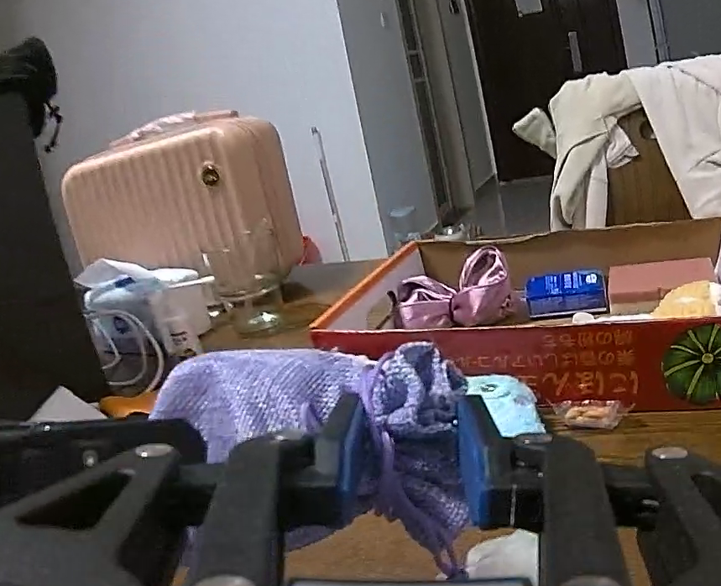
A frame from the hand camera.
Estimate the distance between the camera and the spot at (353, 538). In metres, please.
approx. 0.34 meters
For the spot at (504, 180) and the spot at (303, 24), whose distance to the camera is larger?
the spot at (504, 180)
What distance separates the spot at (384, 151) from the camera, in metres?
approx. 3.18 meters
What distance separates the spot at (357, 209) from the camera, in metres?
approx. 3.12 meters
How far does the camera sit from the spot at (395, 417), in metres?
approx. 0.15 meters
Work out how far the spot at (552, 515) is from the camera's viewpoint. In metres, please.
approx. 0.07 meters
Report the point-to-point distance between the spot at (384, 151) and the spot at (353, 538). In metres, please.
approx. 2.97 meters
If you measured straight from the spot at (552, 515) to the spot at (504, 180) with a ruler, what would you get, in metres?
approx. 5.12 meters
